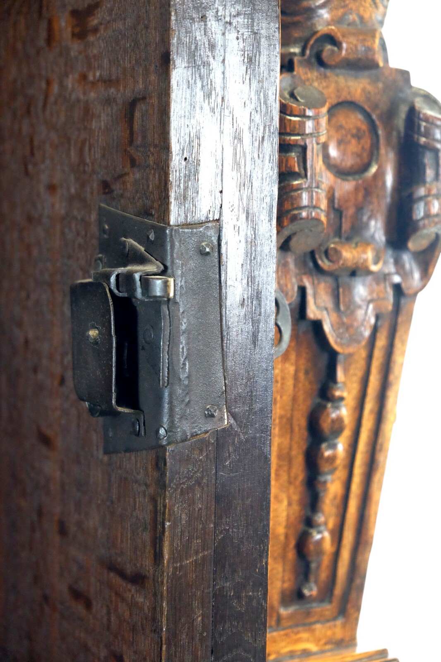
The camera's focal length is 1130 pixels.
### Say how far the carved circular medallion seen at (x=351, y=142) is from the spindle carving seen at (x=322, y=473).
a: 11.2 centimeters
b: 33.1 centimeters
c: 19.3 centimeters
c

### what is distance between the metal latch seen at (x=150, y=332) and point (x=403, y=561)
a: 74.0 centimeters
b: 35.2 centimeters
b

### So how far away from us is the carved circular medallion in this picture?
a: 149.4 centimeters
b: 63.9 centimeters
c: 97.7 centimeters
d: 41.8 centimeters
b

